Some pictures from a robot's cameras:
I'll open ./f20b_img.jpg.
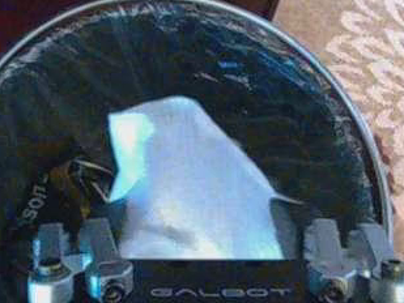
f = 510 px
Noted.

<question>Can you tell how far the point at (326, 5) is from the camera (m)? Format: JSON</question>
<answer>{"estimate_m": 0.659}</answer>
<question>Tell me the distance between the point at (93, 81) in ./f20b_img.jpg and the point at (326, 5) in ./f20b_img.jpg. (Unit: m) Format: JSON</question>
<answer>{"estimate_m": 0.433}</answer>
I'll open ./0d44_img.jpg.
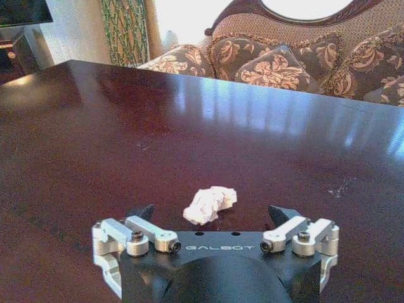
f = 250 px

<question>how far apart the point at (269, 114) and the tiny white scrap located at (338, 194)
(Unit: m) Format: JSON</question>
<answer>{"estimate_m": 0.176}</answer>
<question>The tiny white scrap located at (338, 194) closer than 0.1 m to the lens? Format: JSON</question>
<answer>{"estimate": false}</answer>
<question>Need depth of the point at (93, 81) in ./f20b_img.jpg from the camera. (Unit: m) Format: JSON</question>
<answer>{"estimate_m": 0.324}</answer>
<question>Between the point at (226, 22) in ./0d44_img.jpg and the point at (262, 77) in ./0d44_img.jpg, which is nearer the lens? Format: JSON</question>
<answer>{"estimate": "point at (262, 77) in ./0d44_img.jpg"}</answer>
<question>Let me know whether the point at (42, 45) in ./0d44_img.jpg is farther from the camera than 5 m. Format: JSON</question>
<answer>{"estimate": false}</answer>
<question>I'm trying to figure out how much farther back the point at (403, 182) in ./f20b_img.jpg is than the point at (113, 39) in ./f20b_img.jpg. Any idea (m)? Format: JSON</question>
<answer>{"estimate_m": 0.305}</answer>
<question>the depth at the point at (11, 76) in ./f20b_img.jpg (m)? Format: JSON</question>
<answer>{"estimate_m": 0.257}</answer>
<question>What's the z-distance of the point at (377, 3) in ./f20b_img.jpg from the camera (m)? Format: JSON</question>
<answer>{"estimate_m": 0.684}</answer>
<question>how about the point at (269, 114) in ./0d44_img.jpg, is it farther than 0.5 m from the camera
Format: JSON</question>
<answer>{"estimate": false}</answer>
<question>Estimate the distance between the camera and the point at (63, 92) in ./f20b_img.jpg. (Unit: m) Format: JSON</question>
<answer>{"estimate_m": 0.314}</answer>
